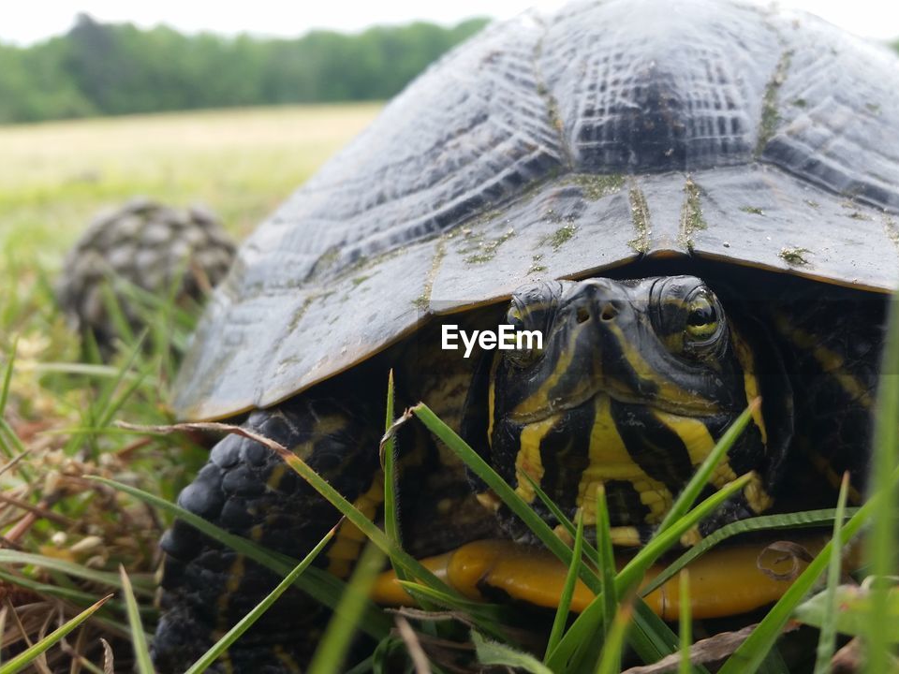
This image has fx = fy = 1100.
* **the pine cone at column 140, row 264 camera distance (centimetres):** 33.5
